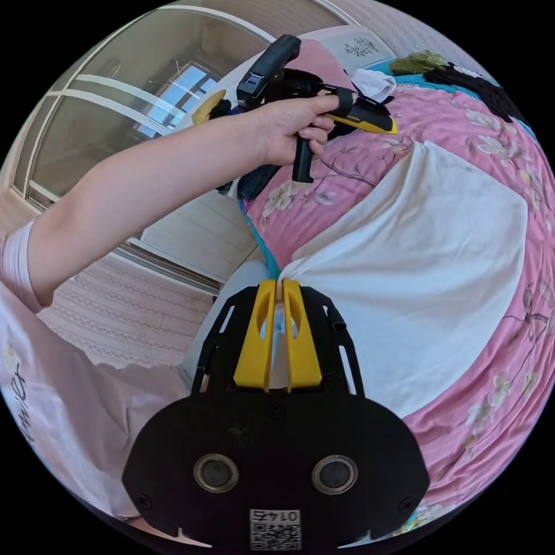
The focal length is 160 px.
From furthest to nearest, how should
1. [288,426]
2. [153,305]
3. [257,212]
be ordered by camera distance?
1. [153,305]
2. [257,212]
3. [288,426]

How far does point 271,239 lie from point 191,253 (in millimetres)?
1128

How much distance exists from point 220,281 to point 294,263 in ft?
4.54

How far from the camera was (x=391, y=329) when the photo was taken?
5.74 inches

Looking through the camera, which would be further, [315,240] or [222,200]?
[222,200]

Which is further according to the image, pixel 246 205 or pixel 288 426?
pixel 246 205

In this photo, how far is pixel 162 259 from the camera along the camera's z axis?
120.7 centimetres

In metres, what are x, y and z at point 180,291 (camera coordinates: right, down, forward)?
(-0.846, 0.116, 1.301)

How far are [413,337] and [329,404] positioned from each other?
146mm

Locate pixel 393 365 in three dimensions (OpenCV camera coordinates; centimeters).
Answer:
(11.9, 9.0, 13.1)

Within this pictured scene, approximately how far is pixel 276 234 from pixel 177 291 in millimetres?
1262

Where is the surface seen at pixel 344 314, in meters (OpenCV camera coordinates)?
(0.083, 0.046, 0.192)

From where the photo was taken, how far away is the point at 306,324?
0.08 m

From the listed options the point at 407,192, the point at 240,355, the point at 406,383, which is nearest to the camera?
the point at 240,355

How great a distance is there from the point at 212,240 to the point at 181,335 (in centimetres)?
76.3

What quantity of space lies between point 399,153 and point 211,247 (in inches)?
52.39

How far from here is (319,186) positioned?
309 mm

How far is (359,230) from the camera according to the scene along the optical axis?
210mm

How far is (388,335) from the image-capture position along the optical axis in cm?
14.6

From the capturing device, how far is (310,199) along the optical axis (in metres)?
0.32

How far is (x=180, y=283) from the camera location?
1.34 metres

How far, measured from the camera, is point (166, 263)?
1238 millimetres

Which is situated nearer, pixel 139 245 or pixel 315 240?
pixel 315 240
